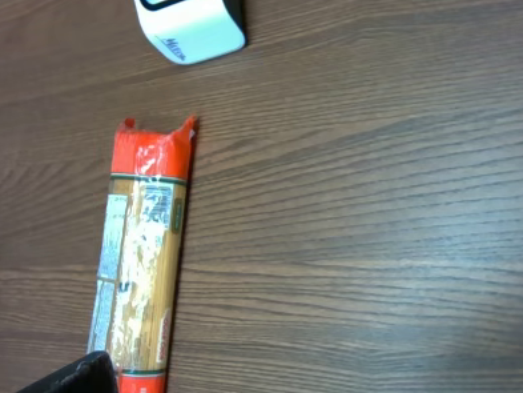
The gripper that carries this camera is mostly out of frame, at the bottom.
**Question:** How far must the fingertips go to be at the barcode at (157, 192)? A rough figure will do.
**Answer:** The distance from the fingertips to the barcode at (157, 192) is 14 inches.

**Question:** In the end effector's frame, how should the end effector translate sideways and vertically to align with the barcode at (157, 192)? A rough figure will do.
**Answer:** In the end effector's frame, pointing the fingers straight at the barcode at (157, 192) calls for a shift of 6 inches left and 3 inches down.

